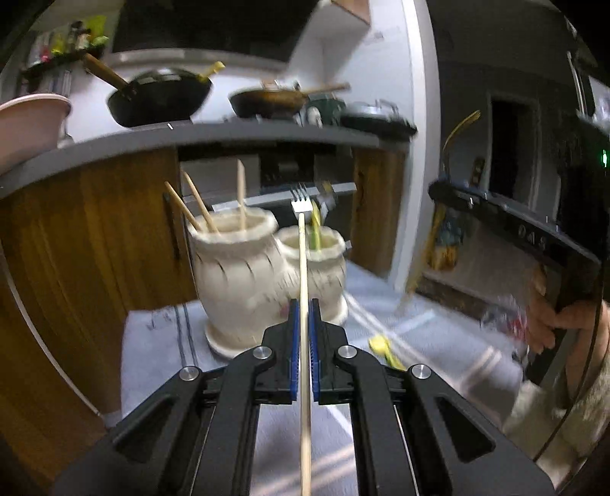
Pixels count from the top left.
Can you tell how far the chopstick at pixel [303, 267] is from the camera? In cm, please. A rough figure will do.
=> I'd say 15 cm.
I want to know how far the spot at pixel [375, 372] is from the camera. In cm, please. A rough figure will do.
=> It's about 7 cm away.
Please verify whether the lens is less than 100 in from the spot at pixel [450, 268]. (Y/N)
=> Y
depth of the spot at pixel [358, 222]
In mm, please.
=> Around 912 mm.
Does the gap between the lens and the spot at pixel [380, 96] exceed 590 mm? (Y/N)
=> Y
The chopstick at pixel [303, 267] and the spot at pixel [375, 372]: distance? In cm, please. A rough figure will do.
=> roughly 9 cm
